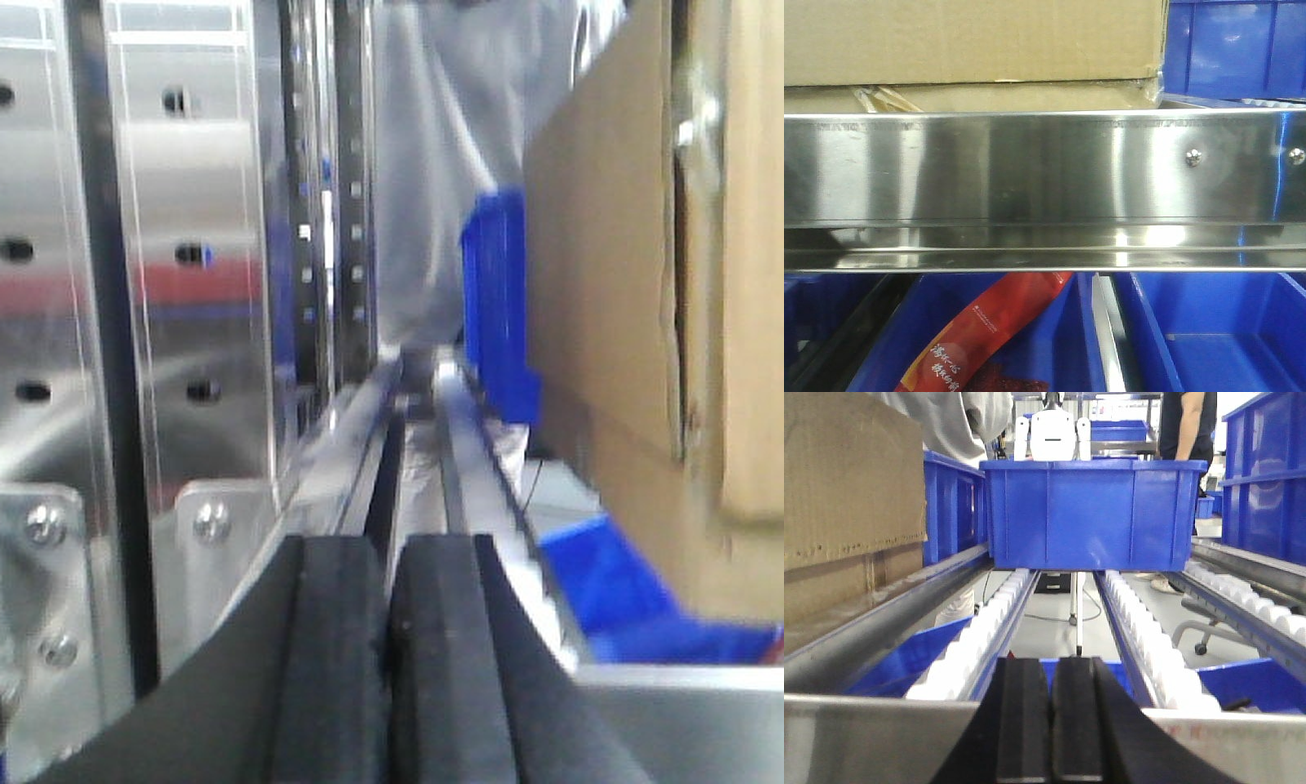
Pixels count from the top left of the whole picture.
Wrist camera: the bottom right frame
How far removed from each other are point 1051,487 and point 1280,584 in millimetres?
371

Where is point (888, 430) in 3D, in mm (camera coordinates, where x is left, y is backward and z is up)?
(169, -446, 158)

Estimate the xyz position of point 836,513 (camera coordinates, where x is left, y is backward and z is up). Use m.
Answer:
(0.169, -0.332, 0.049)

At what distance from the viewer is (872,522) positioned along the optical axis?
1.274 feet

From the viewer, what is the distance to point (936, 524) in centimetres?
57.9

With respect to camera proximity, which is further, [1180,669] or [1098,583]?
[1098,583]

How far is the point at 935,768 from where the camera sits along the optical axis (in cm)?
17.2

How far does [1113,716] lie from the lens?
3.35 inches

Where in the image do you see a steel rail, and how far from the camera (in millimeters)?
(865, 734), 174 millimeters

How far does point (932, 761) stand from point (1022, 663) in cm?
9.5

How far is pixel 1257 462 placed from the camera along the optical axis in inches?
28.86

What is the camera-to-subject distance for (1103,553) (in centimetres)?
66.4

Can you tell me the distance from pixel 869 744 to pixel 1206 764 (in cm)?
15.1

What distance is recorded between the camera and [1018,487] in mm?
642

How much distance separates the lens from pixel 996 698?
0.094m

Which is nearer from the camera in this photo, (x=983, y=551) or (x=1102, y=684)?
(x=1102, y=684)

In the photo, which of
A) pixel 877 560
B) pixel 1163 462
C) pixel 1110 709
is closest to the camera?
pixel 1110 709

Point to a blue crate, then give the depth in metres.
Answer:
(1097, 514), 0.636 metres

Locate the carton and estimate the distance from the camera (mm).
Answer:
(850,481), 359 mm
